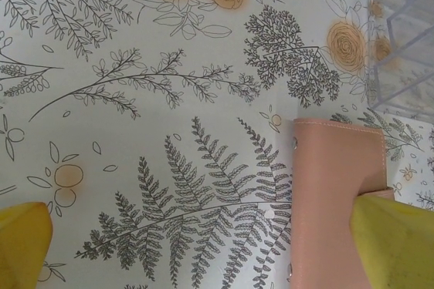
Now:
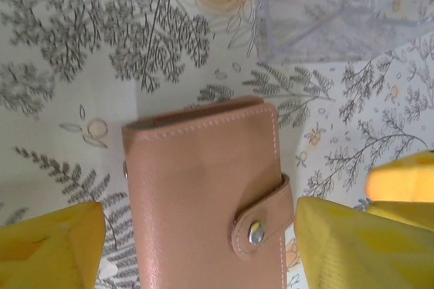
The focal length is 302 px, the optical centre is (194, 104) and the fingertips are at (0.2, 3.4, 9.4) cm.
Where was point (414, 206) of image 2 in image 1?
out of view
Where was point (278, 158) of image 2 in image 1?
[385, 169]
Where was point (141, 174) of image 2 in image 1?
[309, 143]
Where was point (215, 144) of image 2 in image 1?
[348, 141]
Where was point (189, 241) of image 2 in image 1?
[330, 197]
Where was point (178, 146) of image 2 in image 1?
[329, 133]
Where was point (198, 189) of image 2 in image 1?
[338, 165]
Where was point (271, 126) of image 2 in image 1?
[381, 145]
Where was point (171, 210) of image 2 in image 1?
[322, 172]
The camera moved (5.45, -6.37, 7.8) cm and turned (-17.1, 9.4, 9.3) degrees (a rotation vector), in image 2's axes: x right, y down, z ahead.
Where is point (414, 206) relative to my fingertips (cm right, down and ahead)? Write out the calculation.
In image 1: out of view, so can't triangulate
Depth ≈ 11.5 cm
Right of the camera ≈ 8.5 cm
Down from the camera ≈ 4.0 cm
Offset = (right, down, depth) - fingertips = (8.5, 4.0, 11.5) - (0.2, 3.4, 9.4) = (8.3, 0.6, 2.1) cm
Between the fingers? no
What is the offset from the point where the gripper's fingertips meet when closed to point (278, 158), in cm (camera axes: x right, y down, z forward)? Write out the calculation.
In image 1: (385, 169)
Lens distortion: small
Corrected for the turn = (385, 169) rotated by (17.1, -9.4, -9.3) degrees = (321, 51)
Disparity in y = 51 - 158 = -107 px
Pixels from centre = 51 - 104 = -53 px
Depth = (focal length · move down - pixels from centre · move ahead) / disparity = (302 · (-6.37) - (-53) · 7.8) / (-107) = (-1923.74 - (-413.4)) / (-107) = -1510.34 / (-107) = 14.1 cm
Right of the camera = (x - centre x) · depth / focal length = (278 - 194) · 14.1 / 302 = 3.9 cm
Down from the camera = (y - centre y) · depth / focal length = (158 - 104) · 14.1 / 302 = 2.5 cm
Offset = (right, down, depth) - fingertips = (3.9, 2.5, 14.1) - (0.2, 3.4, 9.4) = (3.7, -0.9, 4.7) cm
Between the fingers? no
